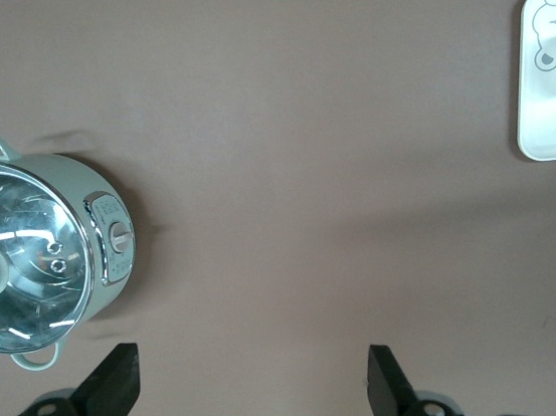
Query: distance camera the surface at 229,123
In mm, please. Reply in plain English.
Result: Close to 552 millimeters.
Query: What's the distance from my viewpoint to the surface at 116,372 (mm)? Reply in plain English.
Result: About 129 millimeters.
Query: What's the camera depth reading for the surface at 448,112 (mm)? Reply in plain English.
Result: I'd say 531 millimeters.
Query: What's the depth to the surface at 41,32 (mm)? Reply in plain English.
Result: That's 547 millimeters.
Query: The surface at 223,131: less than 800 millimeters from camera? Return a boolean.
Result: true
Query: What distance separates the surface at 103,273 from the camera (mm)? Reply in plain English.
Result: Depth: 483 millimeters.
Query: Estimate the distance between the camera and the surface at 133,371. In mm, please. Reply in plain English.
Result: The depth is 146 millimeters.
